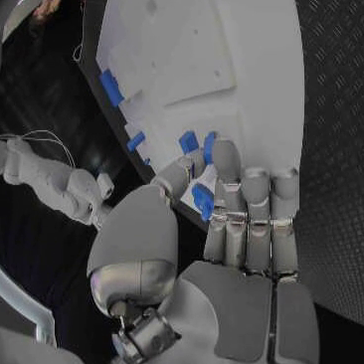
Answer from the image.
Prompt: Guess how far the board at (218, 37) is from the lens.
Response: Around 7.1 centimeters

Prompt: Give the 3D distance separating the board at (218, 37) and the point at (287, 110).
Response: Around 6.3 centimeters

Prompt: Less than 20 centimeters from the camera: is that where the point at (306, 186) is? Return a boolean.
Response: True

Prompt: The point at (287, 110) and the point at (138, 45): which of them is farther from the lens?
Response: The point at (138, 45)

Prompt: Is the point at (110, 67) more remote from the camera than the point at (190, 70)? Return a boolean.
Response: True

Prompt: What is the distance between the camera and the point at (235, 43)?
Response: Around 7.0 centimeters

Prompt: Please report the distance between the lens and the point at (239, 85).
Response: Around 8.7 centimeters

